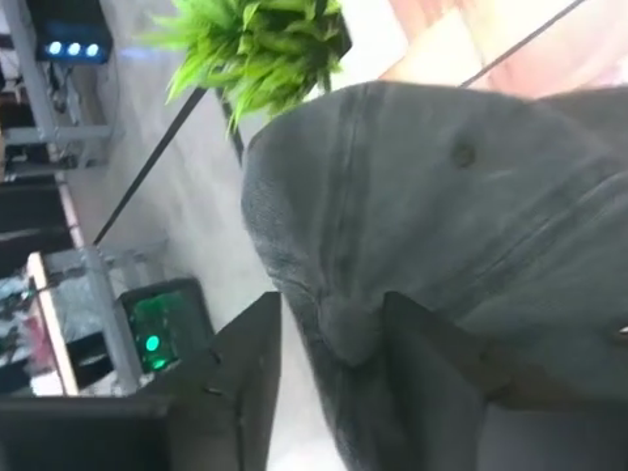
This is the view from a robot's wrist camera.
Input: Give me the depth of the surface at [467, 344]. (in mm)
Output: Roughly 76mm.
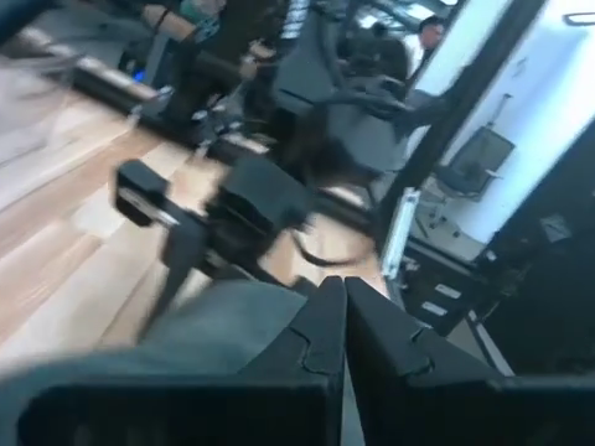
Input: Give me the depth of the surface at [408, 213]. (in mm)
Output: Roughly 625mm.
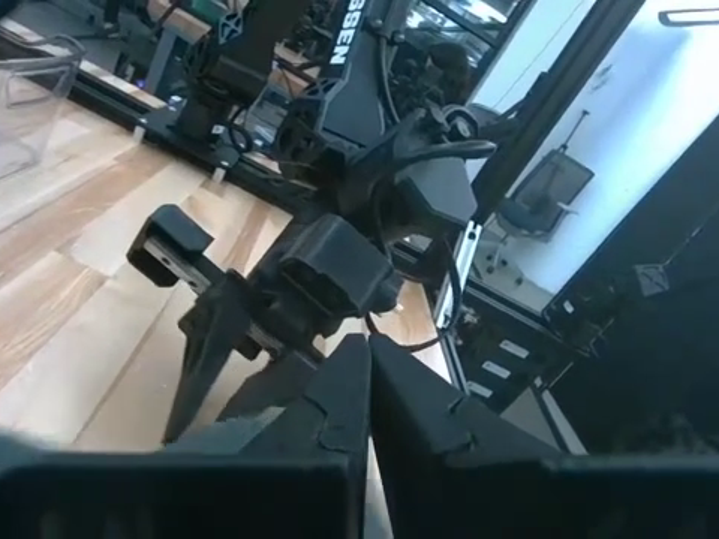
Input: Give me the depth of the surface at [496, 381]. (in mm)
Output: Roughly 743mm.
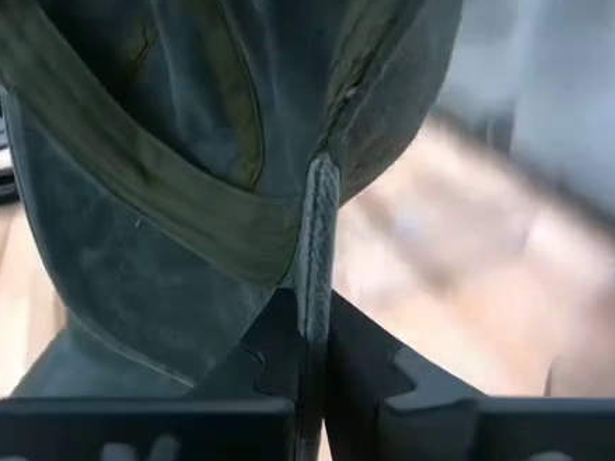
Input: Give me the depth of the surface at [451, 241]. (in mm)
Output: Roughly 530mm.
